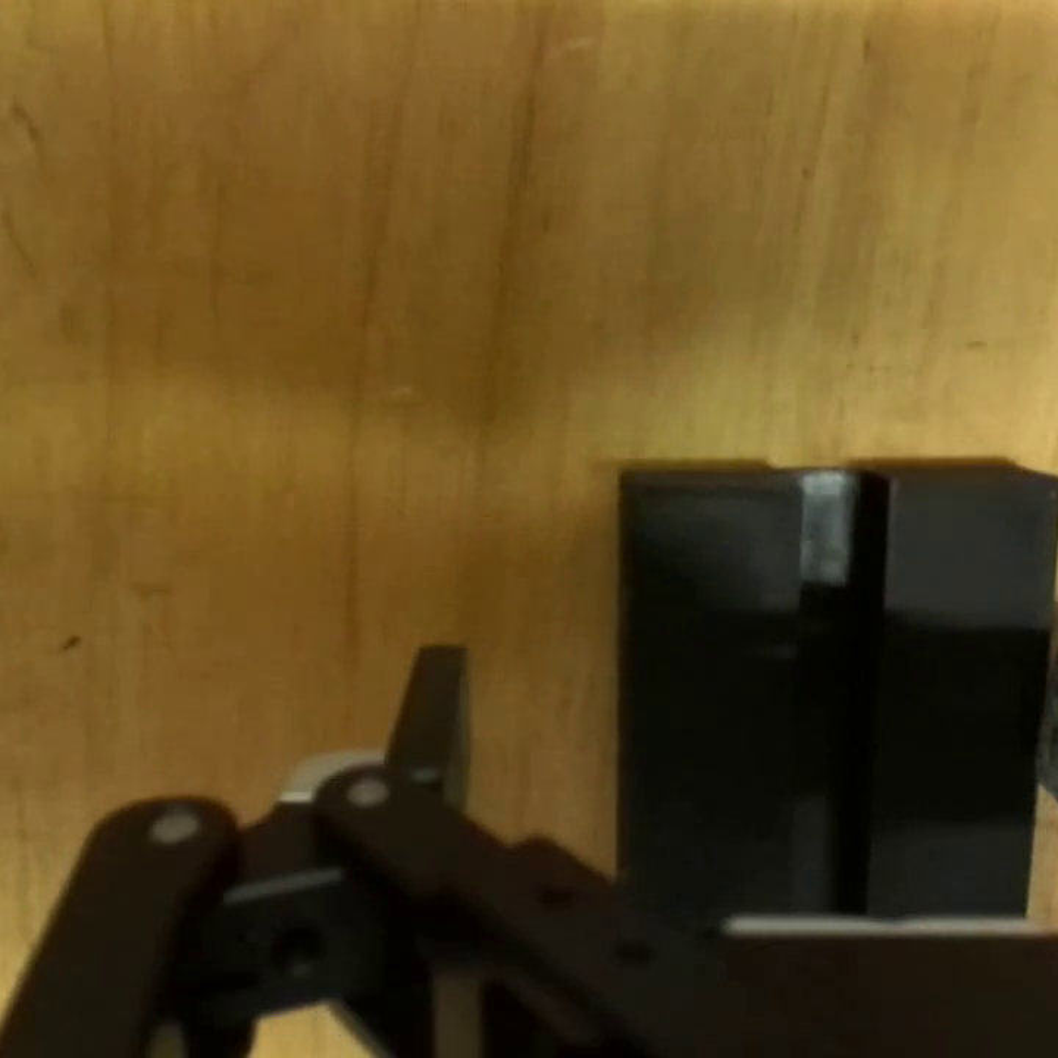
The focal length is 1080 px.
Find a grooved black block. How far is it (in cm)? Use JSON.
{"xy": [836, 607], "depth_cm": 16.2}
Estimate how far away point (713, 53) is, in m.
0.155
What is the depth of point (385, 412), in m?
0.164
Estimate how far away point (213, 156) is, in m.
0.156
